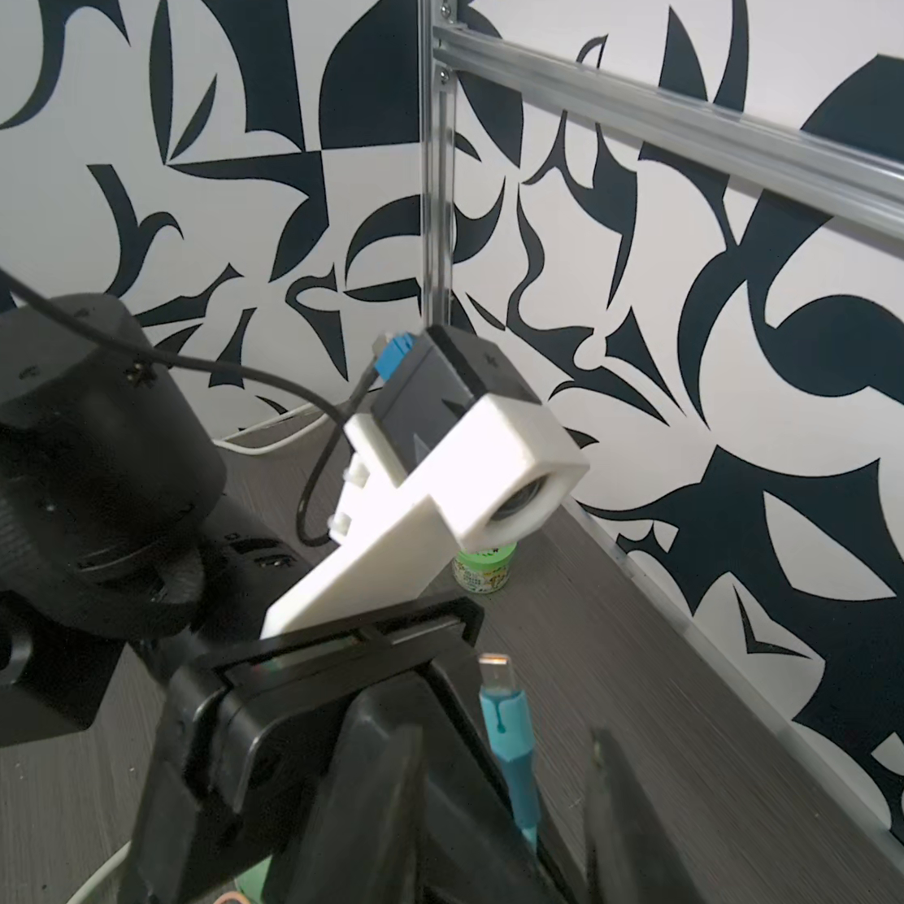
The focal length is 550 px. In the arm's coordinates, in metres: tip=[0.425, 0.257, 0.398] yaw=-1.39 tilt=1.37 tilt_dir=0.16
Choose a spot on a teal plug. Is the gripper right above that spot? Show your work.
Teal plug: pixel (503, 715)
Where the gripper would land: (511, 847)
Error right in the image ≈ -0.005 m
Error up in the image ≈ 0.014 m
Image right, in the arm's axes = (cos(yaw), sin(yaw)) = (cos(-1.39), sin(-1.39)) = (0.180, -0.984)
Image up, in the arm's axes = (-sin(yaw), cos(yaw)) = (0.984, 0.180)
Move = error right * image right + error up * image up = -0.005 * (0.180, -0.984) + 0.014 * (0.984, 0.180) = (0.013, 0.007) m
Target = tip + move = (0.425, 0.257) + (0.013, 0.007) = (0.438, 0.264) m
Distance to move = sqrt(0.013^2 + 0.007^2) = 0.015 m
Lined up (within 0.02 m)? 0.015 < 0.02, so yes
